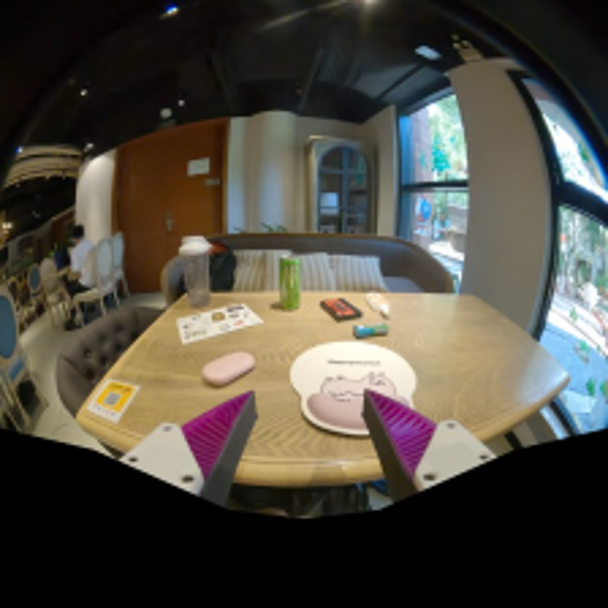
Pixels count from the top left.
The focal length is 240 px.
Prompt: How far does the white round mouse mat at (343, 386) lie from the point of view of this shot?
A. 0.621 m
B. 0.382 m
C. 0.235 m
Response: B.

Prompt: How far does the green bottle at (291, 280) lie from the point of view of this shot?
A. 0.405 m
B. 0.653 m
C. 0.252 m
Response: B.

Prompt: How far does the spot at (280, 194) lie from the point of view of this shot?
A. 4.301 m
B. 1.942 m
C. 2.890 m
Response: C.

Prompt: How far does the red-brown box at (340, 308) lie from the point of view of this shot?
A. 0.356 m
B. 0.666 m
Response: B.

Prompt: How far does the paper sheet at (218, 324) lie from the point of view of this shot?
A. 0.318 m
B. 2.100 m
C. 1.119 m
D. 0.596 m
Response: D.

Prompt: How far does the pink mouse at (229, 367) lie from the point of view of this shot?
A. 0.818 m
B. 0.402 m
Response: B.

